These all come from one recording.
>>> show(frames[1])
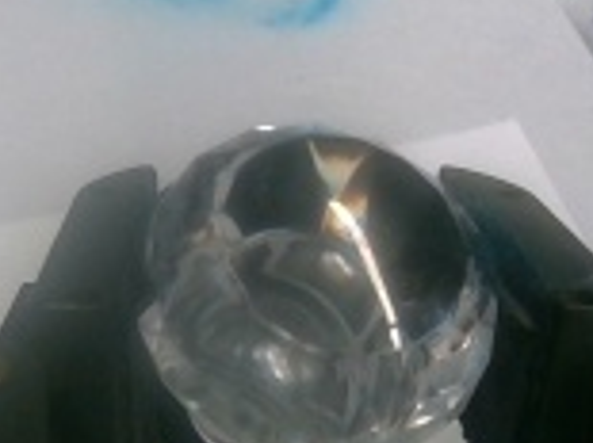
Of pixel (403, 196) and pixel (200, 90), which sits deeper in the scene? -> Pixel (200, 90)
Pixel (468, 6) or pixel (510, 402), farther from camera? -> Pixel (468, 6)
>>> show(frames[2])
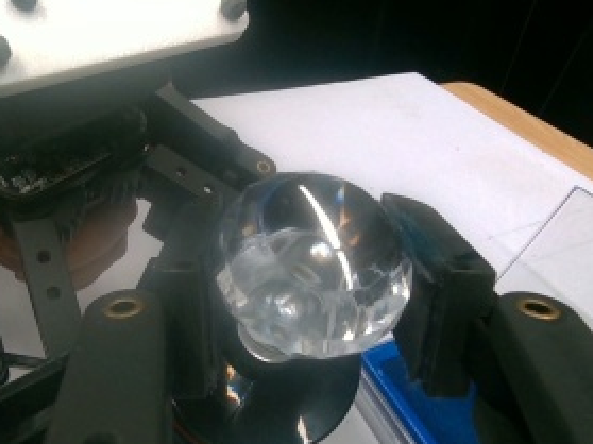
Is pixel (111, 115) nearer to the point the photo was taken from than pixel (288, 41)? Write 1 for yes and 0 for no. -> 1
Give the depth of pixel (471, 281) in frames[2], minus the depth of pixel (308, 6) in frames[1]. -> -4.3 inches
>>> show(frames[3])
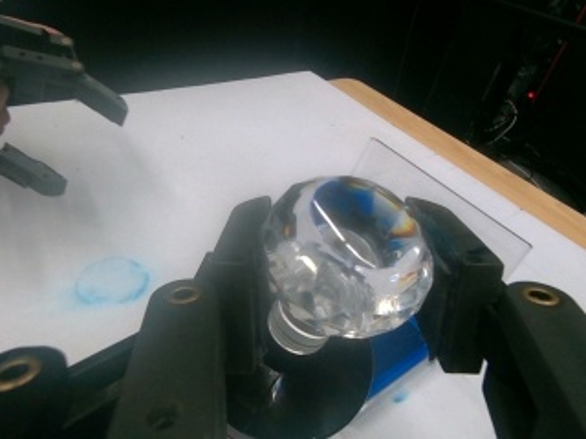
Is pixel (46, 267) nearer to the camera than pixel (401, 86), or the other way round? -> Pixel (46, 267)
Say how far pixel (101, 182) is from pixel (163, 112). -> 5.9 inches
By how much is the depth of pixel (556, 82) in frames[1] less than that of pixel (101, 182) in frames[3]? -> 7.1 inches
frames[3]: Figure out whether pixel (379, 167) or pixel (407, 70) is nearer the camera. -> Pixel (379, 167)
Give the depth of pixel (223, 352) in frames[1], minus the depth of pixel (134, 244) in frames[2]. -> -8.6 inches
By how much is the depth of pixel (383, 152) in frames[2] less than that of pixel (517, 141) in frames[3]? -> 57.3 inches
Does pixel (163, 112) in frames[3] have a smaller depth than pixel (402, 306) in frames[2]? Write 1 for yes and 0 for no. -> 0
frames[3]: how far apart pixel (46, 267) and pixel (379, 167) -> 10.0 inches
